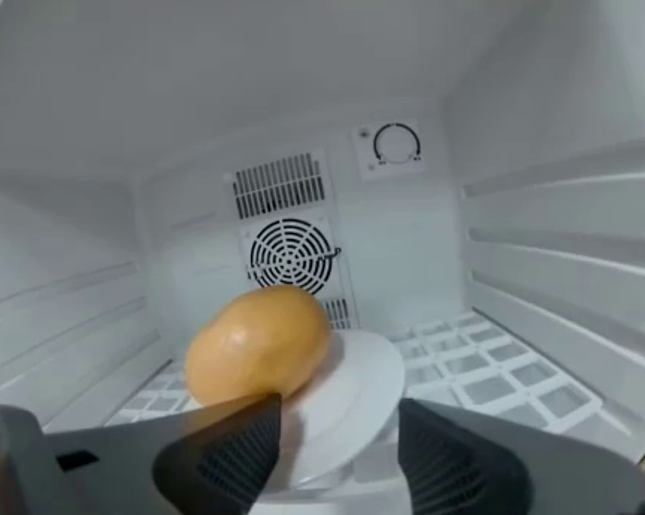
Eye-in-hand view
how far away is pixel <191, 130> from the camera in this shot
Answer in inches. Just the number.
6.7
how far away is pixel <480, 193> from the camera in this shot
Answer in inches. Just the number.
6.5
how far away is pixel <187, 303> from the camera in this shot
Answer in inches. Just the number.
9.3
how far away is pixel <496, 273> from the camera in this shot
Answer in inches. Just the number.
6.2
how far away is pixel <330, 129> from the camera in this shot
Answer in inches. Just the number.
8.1
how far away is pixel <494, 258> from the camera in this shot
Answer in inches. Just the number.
6.2
